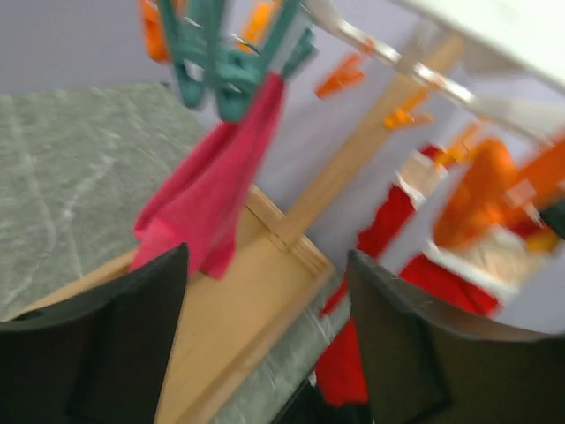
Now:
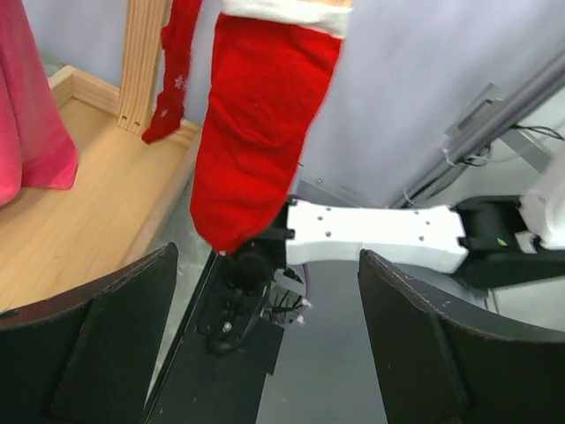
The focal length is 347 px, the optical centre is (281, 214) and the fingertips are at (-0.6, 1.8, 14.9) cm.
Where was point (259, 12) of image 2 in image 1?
[452, 269]
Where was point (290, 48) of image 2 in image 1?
[459, 291]
